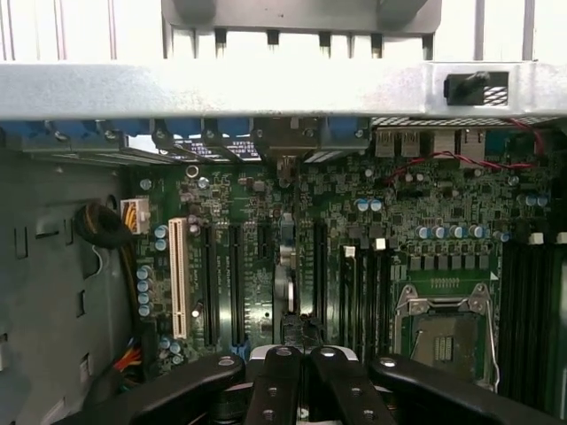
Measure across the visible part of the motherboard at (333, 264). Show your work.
Actual span ≈ 27.1 cm
Endpoints: (137, 270), (501, 259)
Span in pixels = sqrt((501 - 137)^2 + (270 - 259)^2) = 364 px
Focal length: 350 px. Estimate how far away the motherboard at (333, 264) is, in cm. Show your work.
Depth = focal length * actual span / span in pixels = 350 * 27.1 / 364 = 26.1 cm
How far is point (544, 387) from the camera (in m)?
0.270
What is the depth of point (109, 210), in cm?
22.0
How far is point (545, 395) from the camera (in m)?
0.271
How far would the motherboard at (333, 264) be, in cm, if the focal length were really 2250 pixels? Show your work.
Depth = focal length * actual span / span in pixels = 2250 * 27.1 / 364 = 167.5 cm
